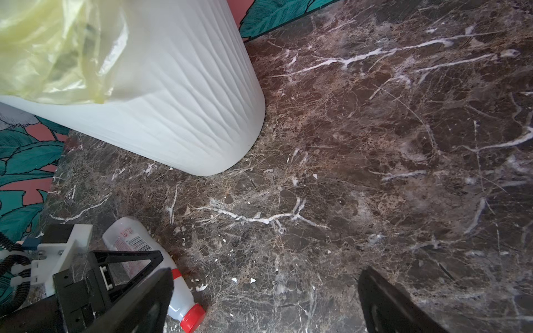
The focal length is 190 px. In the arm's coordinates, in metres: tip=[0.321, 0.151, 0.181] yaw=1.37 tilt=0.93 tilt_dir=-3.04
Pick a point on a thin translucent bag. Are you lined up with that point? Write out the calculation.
Thin translucent bag: at (63, 39)
Going straight down, the gripper lands at: (314, 266)
Error right in the image ≈ -0.093 m
Error up in the image ≈ 0.114 m
Image right, in the arm's axes = (cos(yaw), sin(yaw)) = (cos(1.37), sin(1.37)) = (0.199, 0.980)
Image up, in the arm's axes = (-sin(yaw), cos(yaw)) = (-0.980, 0.199)
Move = error right · image right + error up · image up = -0.093 · (0.199, 0.980) + 0.114 · (-0.980, 0.199) = (-0.130, -0.068) m
Goal = tip + move = (0.321, 0.151) + (-0.130, -0.068) = (0.191, 0.083) m
Distance to move = √((-0.130)² + (-0.068)²) = 0.147 m
Lined up (within 0.02 m)? 0.147 ≥ 0.02, so no
